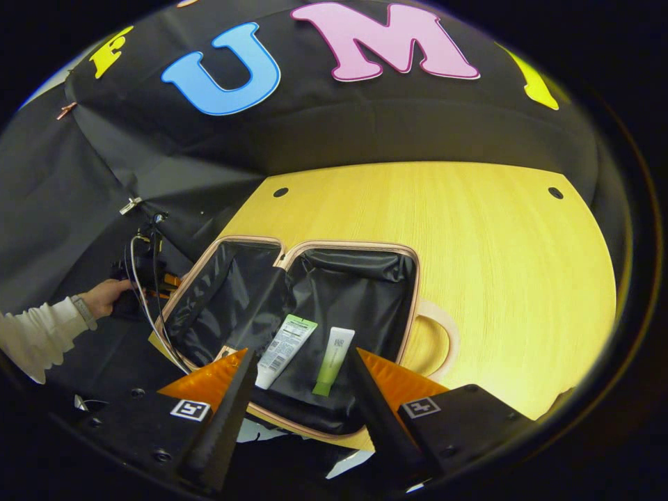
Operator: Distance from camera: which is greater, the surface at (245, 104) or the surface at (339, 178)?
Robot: the surface at (339, 178)
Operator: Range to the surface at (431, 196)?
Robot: 19.4 inches
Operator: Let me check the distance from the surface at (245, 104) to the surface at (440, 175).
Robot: 22.4 inches
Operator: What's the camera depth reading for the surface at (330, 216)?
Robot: 21.6 inches
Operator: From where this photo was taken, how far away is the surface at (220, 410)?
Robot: 2.3 inches
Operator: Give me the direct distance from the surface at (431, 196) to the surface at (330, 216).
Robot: 10.2 inches
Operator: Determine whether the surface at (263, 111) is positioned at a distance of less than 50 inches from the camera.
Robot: yes
